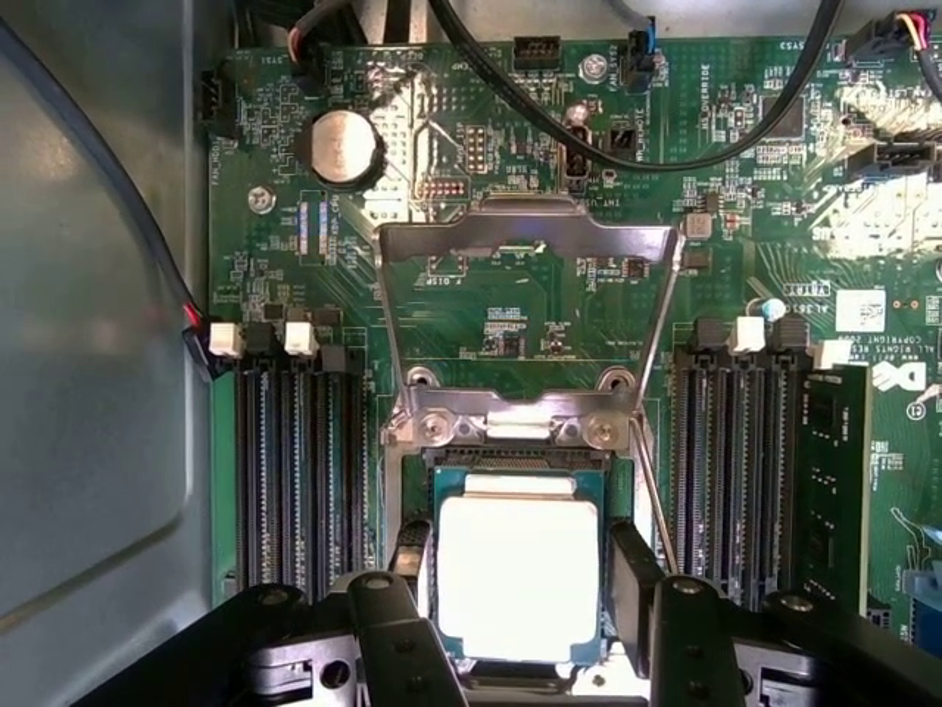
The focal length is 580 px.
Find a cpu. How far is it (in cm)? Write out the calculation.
Location: (517, 567)
Edge pixels: (518, 457), (518, 660)
Size in pixels = 660 - 457 = 203 px
Actual size ≈ 5.1 cm
Depth = focal length * actual size / size in pixels = 580 * 5.1 / 203 = 14.6 cm
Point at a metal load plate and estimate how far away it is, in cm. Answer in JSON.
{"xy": [523, 234], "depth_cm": 11.1}
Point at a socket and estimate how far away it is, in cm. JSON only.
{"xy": [514, 458], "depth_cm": 16.0}
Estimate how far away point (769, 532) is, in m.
0.159
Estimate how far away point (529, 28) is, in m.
0.175
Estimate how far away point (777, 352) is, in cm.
14.6
